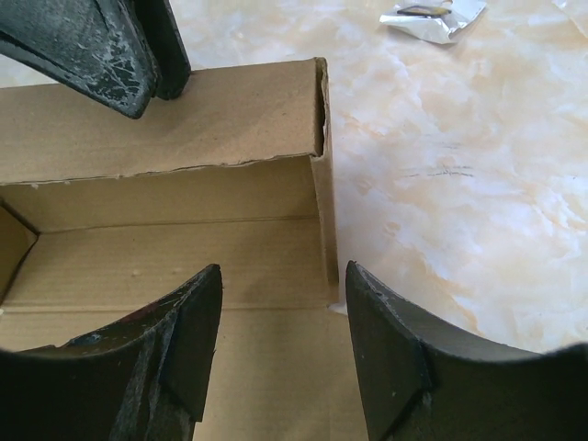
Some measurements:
Q: Would the foil wrapper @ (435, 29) mostly fit inside a crop of the image's left half?
A: No
Q: Suppose the gripper grabbed at its current spot and missed the foil wrapper; from the camera's view, was the miss to the left or right of the foil wrapper?
A: Left
